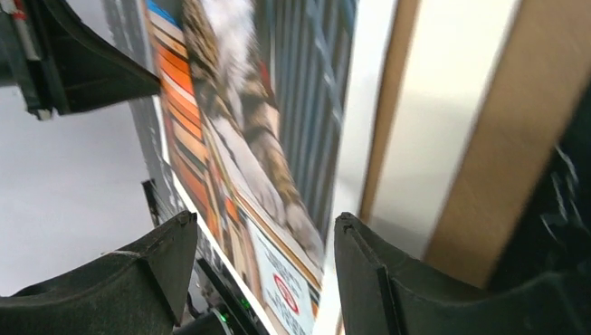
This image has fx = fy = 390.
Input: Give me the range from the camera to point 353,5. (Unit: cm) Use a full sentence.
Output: The depth of point 353,5 is 12.4 cm.
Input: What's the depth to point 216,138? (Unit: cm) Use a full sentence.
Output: The z-distance from the camera to point 216,138 is 26.9 cm.
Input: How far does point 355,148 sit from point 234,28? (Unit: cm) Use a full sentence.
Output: distance from point 234,28 to point 355,148 is roughly 9.5 cm
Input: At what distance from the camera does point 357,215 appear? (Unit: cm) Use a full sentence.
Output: Along the camera's viewing axis, point 357,215 is 15.8 cm out.
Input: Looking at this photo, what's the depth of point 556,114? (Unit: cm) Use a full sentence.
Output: Looking through the camera, point 556,114 is about 8.5 cm away.
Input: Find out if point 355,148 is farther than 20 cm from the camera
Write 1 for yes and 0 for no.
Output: 0
